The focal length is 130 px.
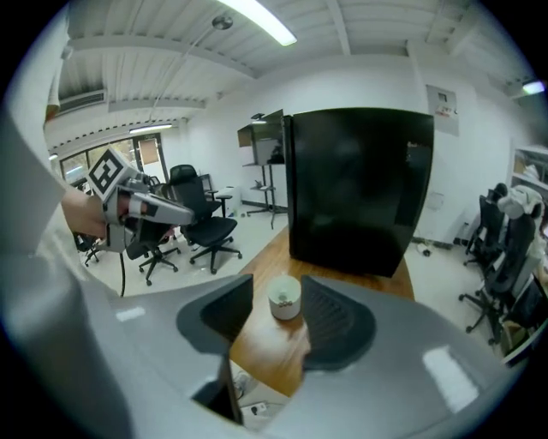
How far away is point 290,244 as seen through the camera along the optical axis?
469 mm

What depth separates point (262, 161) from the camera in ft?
6.345

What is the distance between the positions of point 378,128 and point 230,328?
0.381m

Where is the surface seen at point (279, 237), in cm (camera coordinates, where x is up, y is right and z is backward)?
(-11.6, 1.8, -62.3)

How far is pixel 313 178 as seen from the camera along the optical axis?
326mm

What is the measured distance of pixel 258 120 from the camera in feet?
5.473

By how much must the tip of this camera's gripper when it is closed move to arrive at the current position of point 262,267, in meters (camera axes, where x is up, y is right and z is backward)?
(-0.145, -0.043, -0.354)

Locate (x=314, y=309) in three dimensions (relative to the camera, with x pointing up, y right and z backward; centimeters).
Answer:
(-6.8, 2.8, -7.8)

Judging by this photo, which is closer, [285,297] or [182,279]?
[285,297]

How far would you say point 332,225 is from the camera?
13.85 inches

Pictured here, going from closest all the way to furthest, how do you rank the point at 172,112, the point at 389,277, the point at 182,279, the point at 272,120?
the point at 389,277 < the point at 182,279 < the point at 272,120 < the point at 172,112

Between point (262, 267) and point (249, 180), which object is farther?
point (249, 180)

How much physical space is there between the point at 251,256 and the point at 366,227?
4.661ft

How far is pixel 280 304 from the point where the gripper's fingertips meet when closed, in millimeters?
200

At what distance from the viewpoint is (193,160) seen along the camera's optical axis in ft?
12.351

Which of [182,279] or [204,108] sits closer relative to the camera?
[182,279]

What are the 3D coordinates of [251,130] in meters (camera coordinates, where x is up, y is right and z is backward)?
(1.364, -0.400, -1.870)

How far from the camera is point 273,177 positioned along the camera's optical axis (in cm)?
237.5

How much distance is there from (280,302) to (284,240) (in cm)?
36.1

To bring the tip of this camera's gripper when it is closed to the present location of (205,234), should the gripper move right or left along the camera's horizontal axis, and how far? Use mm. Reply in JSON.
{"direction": "left", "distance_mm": 717}

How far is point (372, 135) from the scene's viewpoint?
0.213 metres

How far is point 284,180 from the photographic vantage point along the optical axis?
2269 millimetres

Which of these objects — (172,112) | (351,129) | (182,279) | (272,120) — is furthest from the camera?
(172,112)

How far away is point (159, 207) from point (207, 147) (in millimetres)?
3888

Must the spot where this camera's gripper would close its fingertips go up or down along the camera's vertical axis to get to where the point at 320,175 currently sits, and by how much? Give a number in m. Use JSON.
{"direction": "up", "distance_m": 0.153}

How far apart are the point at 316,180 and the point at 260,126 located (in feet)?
6.027

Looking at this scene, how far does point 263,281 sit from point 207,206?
1.424 metres
